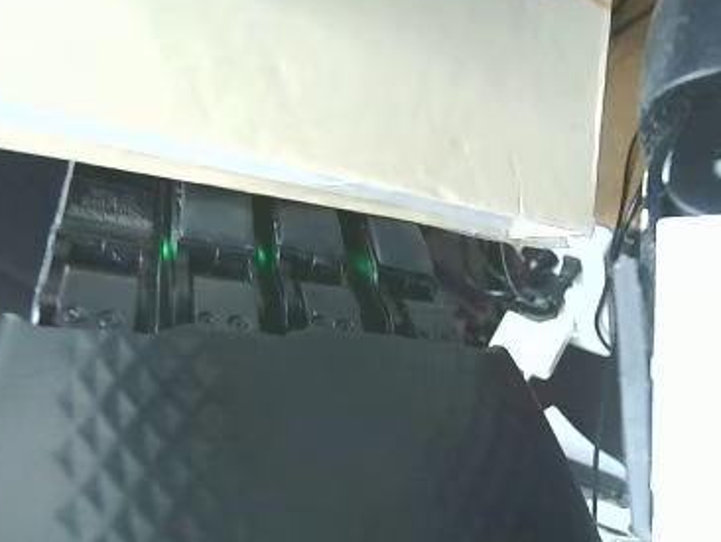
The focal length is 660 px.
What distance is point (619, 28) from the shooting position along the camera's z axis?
78.6 cm

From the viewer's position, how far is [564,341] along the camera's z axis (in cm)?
78.8

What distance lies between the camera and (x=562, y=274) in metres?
0.72

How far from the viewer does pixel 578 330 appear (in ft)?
2.61

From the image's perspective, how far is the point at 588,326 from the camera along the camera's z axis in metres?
0.78
